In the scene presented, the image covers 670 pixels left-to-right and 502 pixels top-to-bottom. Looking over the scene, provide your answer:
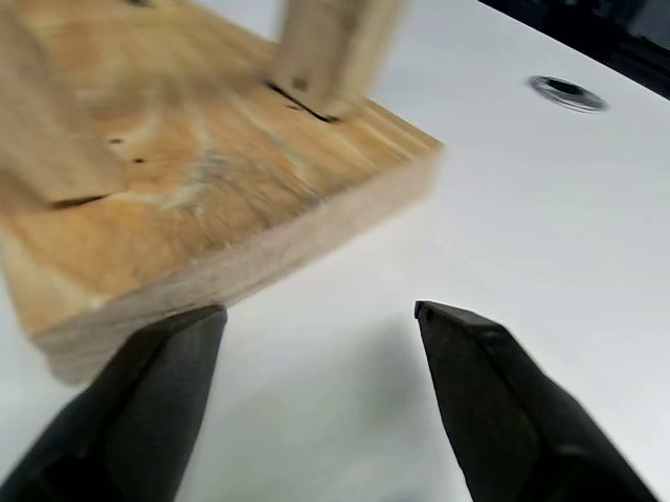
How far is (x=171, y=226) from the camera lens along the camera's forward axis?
96 mm

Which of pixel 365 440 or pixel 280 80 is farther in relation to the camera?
pixel 280 80

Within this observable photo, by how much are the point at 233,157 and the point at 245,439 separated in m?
0.098

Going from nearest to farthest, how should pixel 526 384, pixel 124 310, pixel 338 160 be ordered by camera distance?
pixel 526 384 → pixel 124 310 → pixel 338 160

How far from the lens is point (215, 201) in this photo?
0.343ft

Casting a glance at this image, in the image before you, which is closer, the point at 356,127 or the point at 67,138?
the point at 67,138

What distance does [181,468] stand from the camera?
0.072 m

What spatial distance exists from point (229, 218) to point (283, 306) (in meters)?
0.035

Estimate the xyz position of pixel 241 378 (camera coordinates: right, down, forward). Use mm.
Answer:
(-28, 32, 98)

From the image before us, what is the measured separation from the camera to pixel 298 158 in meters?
0.128

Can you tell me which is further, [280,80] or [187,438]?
[280,80]

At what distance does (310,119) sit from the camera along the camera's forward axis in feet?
0.499

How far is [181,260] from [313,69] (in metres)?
0.114

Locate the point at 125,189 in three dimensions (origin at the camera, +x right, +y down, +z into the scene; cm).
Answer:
(-6.7, -2.7, 10.3)

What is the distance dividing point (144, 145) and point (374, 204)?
3.57 inches

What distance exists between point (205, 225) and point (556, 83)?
354 millimetres

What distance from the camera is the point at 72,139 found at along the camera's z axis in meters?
0.089

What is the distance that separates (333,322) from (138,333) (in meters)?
0.060

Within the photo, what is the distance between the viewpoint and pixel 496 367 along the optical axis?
62 mm

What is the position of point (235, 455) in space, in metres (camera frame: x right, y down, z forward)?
(-0.027, 0.050, 0.087)

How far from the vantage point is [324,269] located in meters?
0.124

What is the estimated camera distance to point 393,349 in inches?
4.27

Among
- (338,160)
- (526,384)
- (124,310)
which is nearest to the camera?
(526,384)
